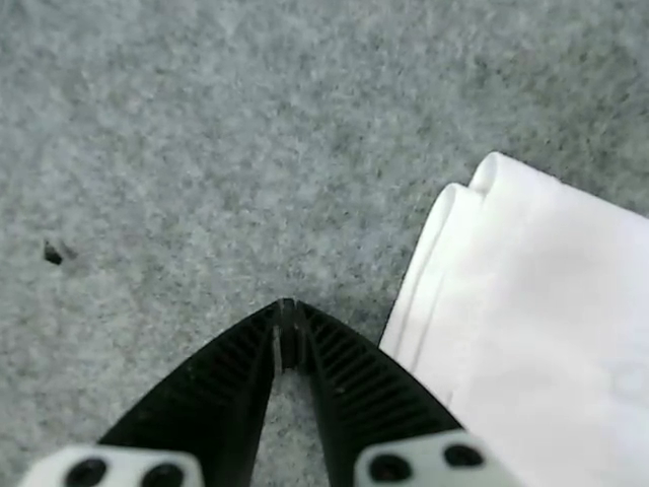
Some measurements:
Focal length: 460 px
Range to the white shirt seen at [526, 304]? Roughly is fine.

12 cm

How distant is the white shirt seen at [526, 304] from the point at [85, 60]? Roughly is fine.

13 cm

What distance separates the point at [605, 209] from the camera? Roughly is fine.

12 cm

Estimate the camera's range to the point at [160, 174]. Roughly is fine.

12 cm

